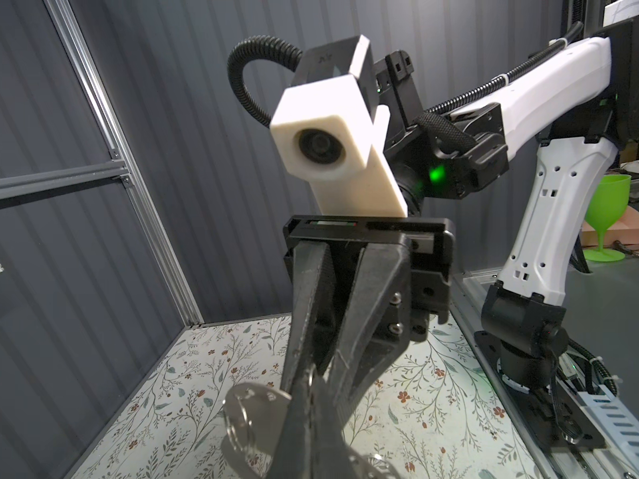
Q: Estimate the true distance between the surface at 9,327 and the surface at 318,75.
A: Around 63.6 cm, point to point.
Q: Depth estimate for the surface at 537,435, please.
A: Looks like 35.1 cm.
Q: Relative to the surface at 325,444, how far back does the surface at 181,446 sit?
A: The surface at 181,446 is 38.3 cm farther back.
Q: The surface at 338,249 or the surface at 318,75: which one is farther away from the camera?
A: I'd go with the surface at 338,249.
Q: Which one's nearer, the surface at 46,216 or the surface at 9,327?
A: the surface at 9,327
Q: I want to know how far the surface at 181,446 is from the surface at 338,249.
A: About 50.5 cm.
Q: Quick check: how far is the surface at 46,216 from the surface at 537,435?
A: Close to 86.4 cm.
